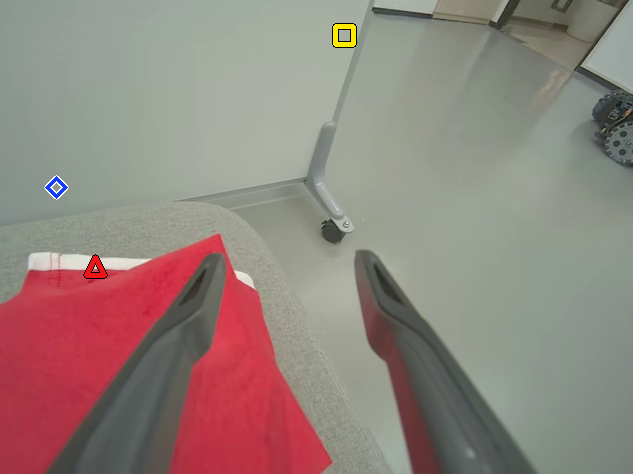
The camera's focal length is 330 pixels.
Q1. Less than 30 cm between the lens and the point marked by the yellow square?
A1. no

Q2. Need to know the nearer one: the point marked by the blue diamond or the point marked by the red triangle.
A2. Pretty sure it's the point marked by the red triangle.

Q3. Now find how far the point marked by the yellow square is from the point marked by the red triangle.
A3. My estimate is 63.4 cm.

